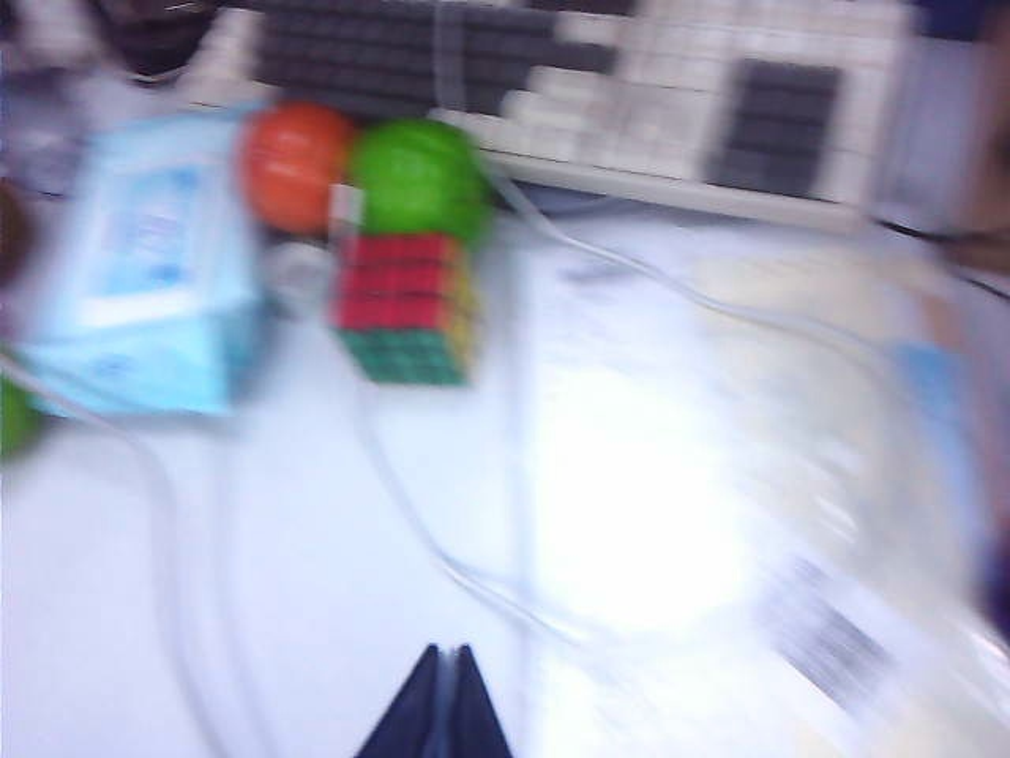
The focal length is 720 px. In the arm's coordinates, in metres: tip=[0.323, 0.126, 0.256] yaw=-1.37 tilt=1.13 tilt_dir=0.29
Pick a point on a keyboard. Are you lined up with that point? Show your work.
Keyboard: pixel (723, 106)
Spot straight below the gripper: below the image
Gap right in the image ≈ 0.084 m
Gap up in the image ≈ 0.319 m
Image right, in the arm's axes = (cos(yaw), sin(yaw)) = (cos(-1.37), sin(-1.37)) = (0.199, -0.980)
Image up, in the arm's axes = (-sin(yaw), cos(yaw)) = (0.980, 0.199)
Move = gap right · image right + gap up · image up = 0.084 · (0.199, -0.980) + 0.319 · (0.980, 0.199) = (0.329, -0.019) m
Goal = tip + move = (0.323, 0.126) + (0.329, -0.019) = (0.652, 0.107) m
Distance to move = √(0.329² + (-0.019)²) = 0.330 m
Lined up (within 0.02 m)? 0.330 ≥ 0.02, so no
